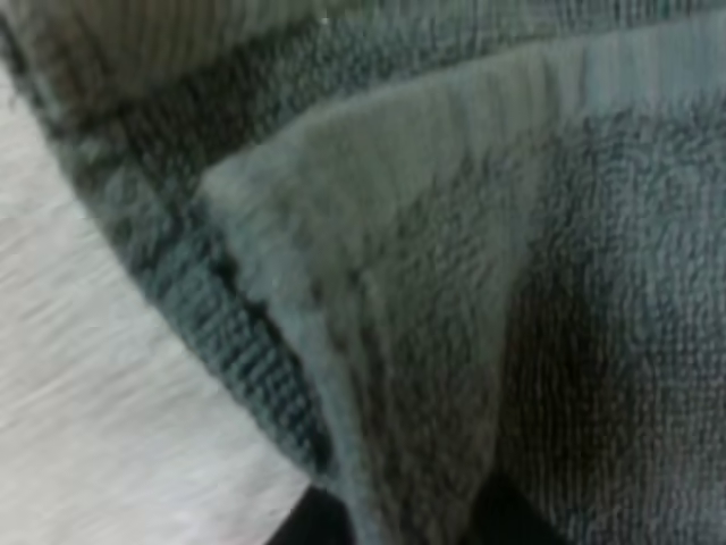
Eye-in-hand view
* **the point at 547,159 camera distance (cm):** 11
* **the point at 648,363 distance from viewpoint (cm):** 12
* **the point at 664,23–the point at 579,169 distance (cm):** 3
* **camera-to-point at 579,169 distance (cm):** 12
